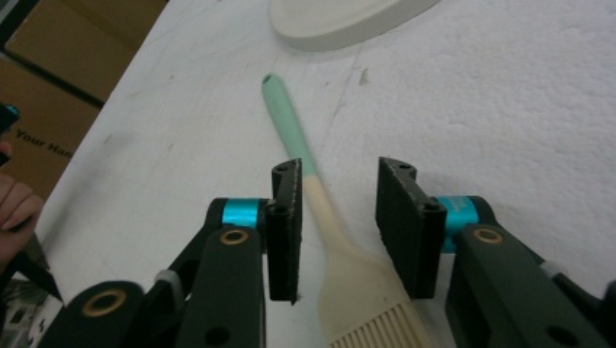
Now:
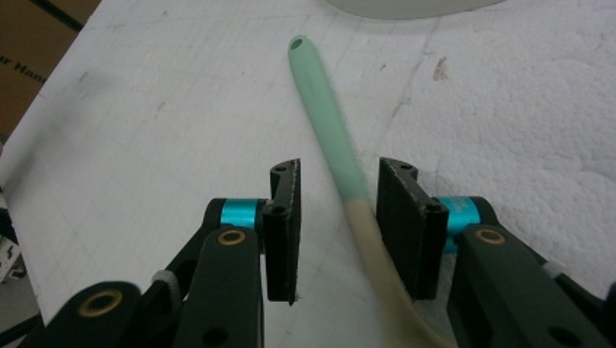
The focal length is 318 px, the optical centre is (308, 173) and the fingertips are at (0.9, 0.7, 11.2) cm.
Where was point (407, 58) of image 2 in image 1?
[342, 74]
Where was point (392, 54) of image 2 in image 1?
[333, 73]
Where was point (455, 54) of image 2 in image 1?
[373, 65]
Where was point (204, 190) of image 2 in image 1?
[205, 202]
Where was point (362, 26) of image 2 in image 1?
[312, 59]
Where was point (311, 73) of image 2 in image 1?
[278, 98]
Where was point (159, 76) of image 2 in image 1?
[168, 125]
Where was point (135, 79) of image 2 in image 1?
[150, 131]
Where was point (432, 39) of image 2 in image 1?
[358, 58]
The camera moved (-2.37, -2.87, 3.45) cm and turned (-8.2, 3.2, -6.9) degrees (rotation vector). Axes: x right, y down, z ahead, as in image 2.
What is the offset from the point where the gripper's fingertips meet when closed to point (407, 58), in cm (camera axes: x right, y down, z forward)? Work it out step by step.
In image 1: (342, 74)
Lens distortion: small
With the camera's turn undone = (342, 74) rotated by (8.2, -3.2, 6.9) degrees = (341, 26)
Disparity in x = 341 - 407 = -66 px
Pixels from centre = 341 - 308 = 33 px
Depth = (focal length · move right - pixels from centre · move ahead) / disparity = (318 · (-2.37) - 33 · 3.45) / (-66) = (-753.66 - 113.85) / (-66) = -867.51 / (-66) = 13.1 cm
Right of the camera = (x - centre x) · depth / focal length = (407 - 308) · 13.1 / 318 = 4.1 cm
Down from the camera = (y - centre y) · depth / focal length = (58 - 173) · 13.1 / 318 = -4.7 cm
From the fingertips = (right, down, depth) - fingertips = (4.1, -4.7, 13.1) - (0.9, 0.7, 11.2) = (3.2, -5.4, 1.9) cm
If I closed now, would that point be between the fingertips? no
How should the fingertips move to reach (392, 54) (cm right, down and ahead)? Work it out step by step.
In image 1: (333, 73)
Lens distortion: small
With the camera's turn undone = (333, 73) rotated by (8.2, -3.2, 6.9) degrees = (331, 24)
Disparity in x = 331 - 392 = -61 px
Pixels from centre = 331 - 308 = 23 px
Depth = (focal length · move right - pixels from centre · move ahead) / disparity = (318 · (-2.37) - 23 · 3.45) / (-61) = (-753.66 - 79.35) / (-61) = -833.01 / (-61) = 13.7 cm
Right of the camera = (x - centre x) · depth / focal length = (392 - 308) · 13.7 / 318 = 3.6 cm
Down from the camera = (y - centre y) · depth / focal length = (54 - 173) · 13.7 / 318 = -5.1 cm
From the fingertips = (right, down, depth) - fingertips = (3.6, -5.1, 13.7) - (0.9, 0.7, 11.2) = (2.7, -5.8, 2.5) cm
If I closed now, would that point be between the fingertips? no
